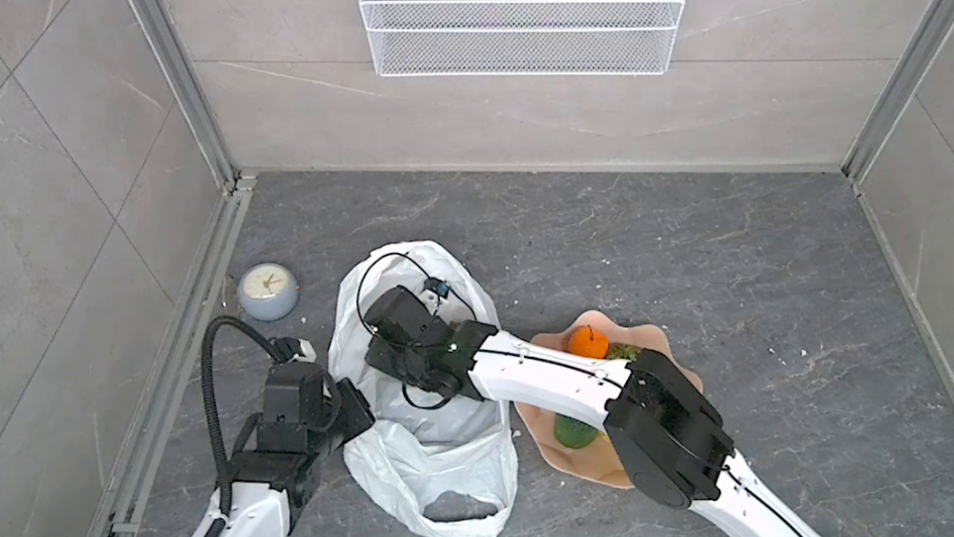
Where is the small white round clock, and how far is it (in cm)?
(267, 291), 100.9 cm
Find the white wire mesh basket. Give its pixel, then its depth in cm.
(608, 24), 95.1 cm
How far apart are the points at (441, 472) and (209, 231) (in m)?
0.676
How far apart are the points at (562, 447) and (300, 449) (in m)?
0.345
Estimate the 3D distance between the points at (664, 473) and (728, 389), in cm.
40.7
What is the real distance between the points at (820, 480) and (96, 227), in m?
1.039
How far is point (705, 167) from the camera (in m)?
1.252
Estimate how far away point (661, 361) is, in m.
0.620
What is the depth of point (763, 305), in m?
1.047
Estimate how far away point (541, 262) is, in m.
1.099
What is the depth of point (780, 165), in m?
1.263
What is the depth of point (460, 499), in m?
0.848
